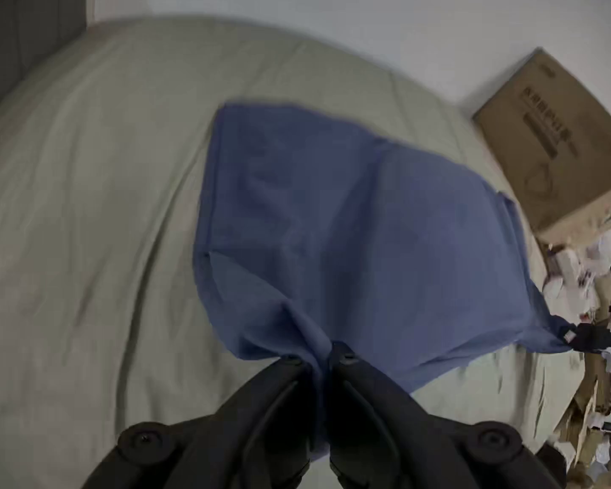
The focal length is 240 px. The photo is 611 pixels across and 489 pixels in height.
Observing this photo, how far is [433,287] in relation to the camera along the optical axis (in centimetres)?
24.9

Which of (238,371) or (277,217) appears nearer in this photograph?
(238,371)

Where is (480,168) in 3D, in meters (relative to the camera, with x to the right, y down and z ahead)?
(0.475, -0.208, 0.522)

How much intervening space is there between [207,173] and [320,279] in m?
0.159

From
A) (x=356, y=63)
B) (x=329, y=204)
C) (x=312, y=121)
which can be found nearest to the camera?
(x=329, y=204)

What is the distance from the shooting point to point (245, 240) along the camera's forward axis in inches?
8.44

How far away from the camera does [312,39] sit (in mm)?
536

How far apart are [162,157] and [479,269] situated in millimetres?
440

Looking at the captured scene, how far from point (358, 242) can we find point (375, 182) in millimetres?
95

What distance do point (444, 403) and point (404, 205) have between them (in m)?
0.248

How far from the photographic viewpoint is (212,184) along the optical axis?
0.230 m

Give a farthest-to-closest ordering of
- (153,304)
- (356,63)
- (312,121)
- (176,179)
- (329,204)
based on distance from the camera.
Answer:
1. (356,63)
2. (312,121)
3. (329,204)
4. (176,179)
5. (153,304)

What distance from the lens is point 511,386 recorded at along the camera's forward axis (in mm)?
252

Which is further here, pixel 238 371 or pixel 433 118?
pixel 433 118

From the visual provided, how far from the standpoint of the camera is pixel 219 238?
20.8 centimetres

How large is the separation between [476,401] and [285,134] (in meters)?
0.438

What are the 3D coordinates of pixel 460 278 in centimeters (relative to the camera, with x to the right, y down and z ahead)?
(20.4, 4.4, 27.3)

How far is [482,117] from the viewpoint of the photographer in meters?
0.738

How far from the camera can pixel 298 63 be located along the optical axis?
1.375 feet

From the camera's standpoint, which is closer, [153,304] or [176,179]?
[153,304]

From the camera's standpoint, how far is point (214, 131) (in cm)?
26.1

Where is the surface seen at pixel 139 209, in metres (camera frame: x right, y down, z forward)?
(-0.158, -0.033, 0.193)

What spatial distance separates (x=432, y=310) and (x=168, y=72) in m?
0.513
